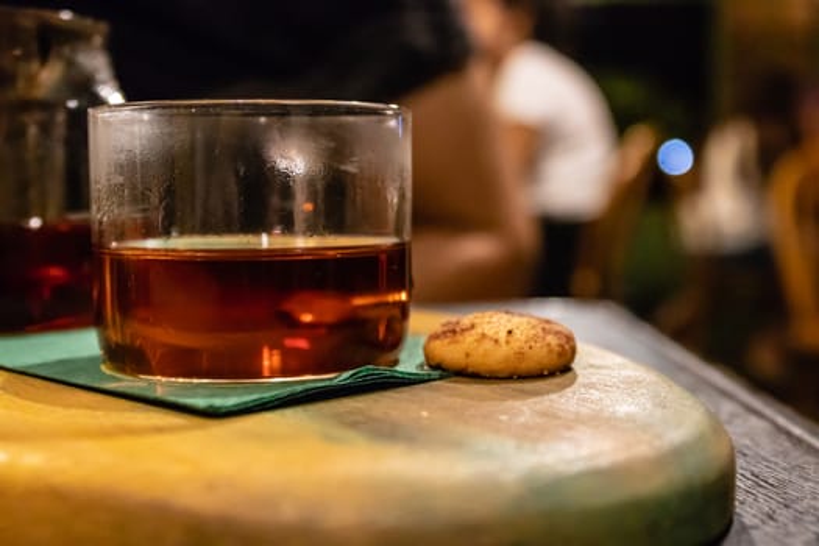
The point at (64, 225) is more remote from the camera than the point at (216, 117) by 3.6 inches.
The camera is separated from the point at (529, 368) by 16.3 inches.
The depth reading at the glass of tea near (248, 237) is 16.5 inches.
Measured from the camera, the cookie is 16.3 inches away.
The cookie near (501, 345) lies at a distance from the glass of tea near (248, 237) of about 2.7 inches.
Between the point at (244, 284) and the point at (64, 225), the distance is 4.5 inches.
